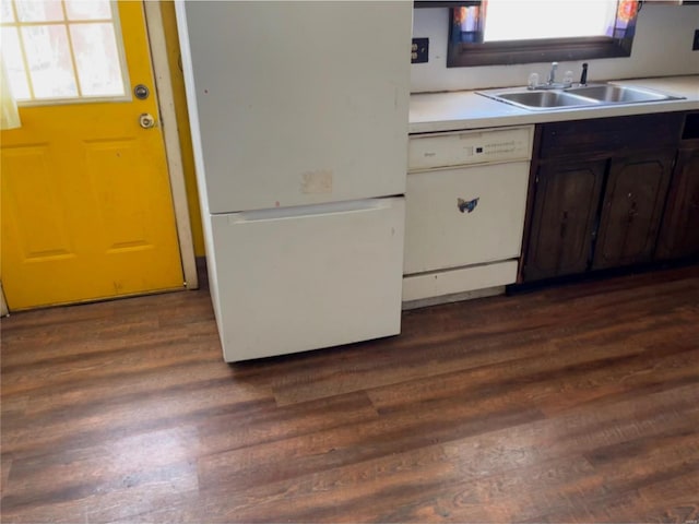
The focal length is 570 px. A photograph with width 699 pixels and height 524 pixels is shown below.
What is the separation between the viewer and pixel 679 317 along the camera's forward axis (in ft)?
8.41

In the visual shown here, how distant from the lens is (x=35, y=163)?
2424mm

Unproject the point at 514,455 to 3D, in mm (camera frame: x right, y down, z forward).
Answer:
(522, 612, 1802)

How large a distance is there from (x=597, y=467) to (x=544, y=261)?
1136 mm

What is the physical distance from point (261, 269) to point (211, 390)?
497mm

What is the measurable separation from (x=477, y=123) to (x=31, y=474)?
6.55ft

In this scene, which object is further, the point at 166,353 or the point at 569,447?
the point at 166,353

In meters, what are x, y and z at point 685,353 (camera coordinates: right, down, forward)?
(1.36, 0.37, 2.31)

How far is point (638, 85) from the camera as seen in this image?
2945mm

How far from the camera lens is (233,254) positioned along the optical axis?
6.63 feet

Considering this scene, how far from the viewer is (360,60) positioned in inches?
73.6

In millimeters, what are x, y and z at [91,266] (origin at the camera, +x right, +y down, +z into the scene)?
(-1215, 23, 2686)

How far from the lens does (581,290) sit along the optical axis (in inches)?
110

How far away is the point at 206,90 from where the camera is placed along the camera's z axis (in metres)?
1.78

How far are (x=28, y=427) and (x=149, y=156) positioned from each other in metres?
1.21

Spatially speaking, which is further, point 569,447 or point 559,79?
point 559,79

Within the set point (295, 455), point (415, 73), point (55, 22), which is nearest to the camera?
point (295, 455)

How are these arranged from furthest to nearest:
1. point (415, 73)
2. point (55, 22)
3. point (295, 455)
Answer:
1. point (415, 73)
2. point (55, 22)
3. point (295, 455)

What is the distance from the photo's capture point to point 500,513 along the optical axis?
5.25 ft

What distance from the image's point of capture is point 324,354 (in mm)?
2334

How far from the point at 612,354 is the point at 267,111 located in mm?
1649

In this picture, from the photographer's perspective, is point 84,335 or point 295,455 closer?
point 295,455

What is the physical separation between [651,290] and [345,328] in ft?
5.18
